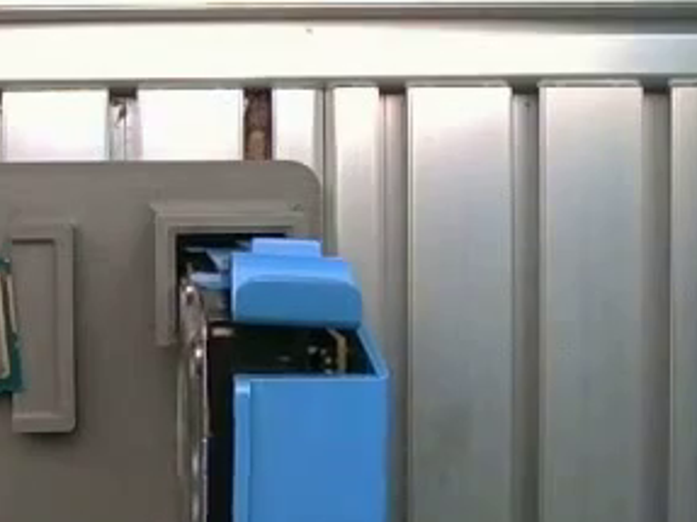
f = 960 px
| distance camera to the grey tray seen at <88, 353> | 27.0 cm |
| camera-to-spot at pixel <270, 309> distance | 12.3 cm |
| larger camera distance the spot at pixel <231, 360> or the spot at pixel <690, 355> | the spot at pixel <690, 355> |
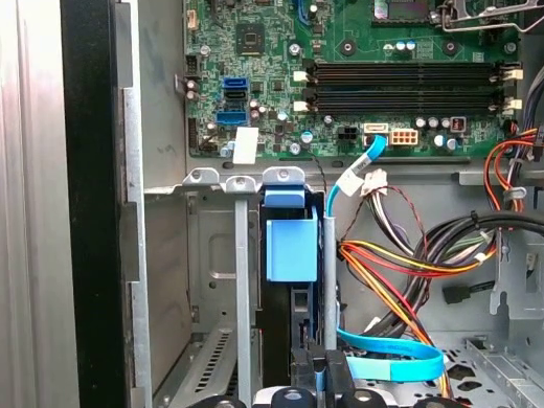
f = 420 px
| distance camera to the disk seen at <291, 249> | 17.2 cm |
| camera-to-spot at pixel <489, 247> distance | 26.8 cm |
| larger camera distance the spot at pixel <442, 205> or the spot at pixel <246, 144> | the spot at pixel <442, 205> |
